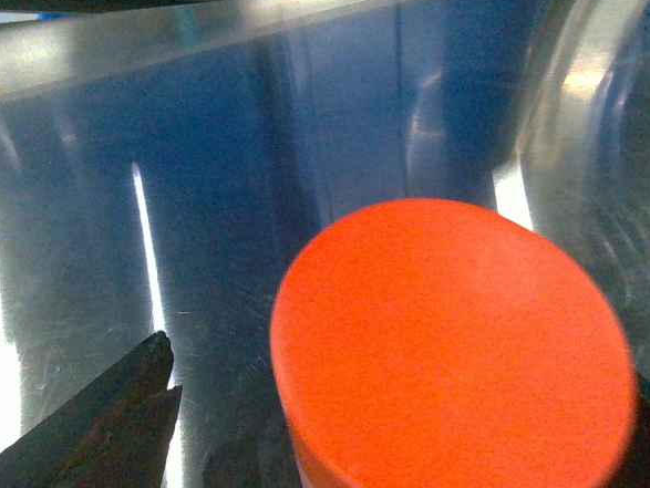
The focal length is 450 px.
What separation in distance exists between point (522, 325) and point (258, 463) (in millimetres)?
85

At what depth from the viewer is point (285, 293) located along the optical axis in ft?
0.21

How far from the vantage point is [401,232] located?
0.07m

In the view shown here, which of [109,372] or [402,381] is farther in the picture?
[109,372]

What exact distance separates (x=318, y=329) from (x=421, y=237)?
2.0 centimetres

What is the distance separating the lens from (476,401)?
0.06 m

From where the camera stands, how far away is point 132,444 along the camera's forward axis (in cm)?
7.7

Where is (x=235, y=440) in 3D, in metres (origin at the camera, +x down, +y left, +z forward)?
(0.054, 0.024, 0.120)

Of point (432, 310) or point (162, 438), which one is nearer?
point (432, 310)

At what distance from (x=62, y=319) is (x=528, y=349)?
0.16 metres

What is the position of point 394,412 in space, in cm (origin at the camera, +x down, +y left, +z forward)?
(2.1, -0.9, 5.5)

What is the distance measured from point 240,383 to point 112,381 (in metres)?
0.06

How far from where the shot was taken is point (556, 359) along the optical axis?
58mm

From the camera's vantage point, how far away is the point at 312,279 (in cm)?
6.3

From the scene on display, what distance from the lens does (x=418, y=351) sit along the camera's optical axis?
5.7 centimetres

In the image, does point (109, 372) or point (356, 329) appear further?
point (109, 372)

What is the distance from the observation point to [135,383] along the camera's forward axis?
0.261ft

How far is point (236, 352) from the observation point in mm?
144

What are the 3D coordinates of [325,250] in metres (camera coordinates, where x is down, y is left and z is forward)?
(0.001, 0.000, 0.065)

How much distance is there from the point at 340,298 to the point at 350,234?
11mm

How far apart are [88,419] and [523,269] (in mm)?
70
